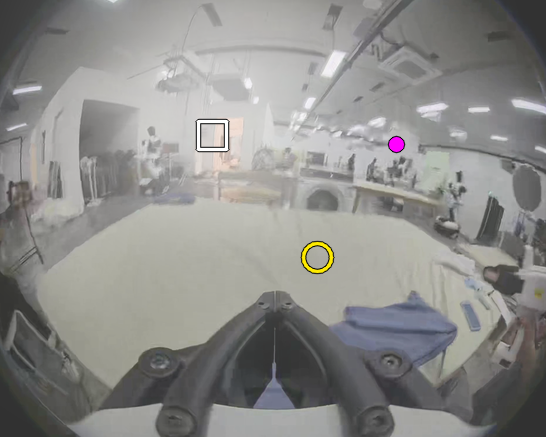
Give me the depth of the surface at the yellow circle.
The depth is 2.0 feet.

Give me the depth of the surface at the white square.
About 19.1 feet.

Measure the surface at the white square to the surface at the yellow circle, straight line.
The distance is about 22.2 feet.

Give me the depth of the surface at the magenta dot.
It's roughly 16.6 feet from the lens.

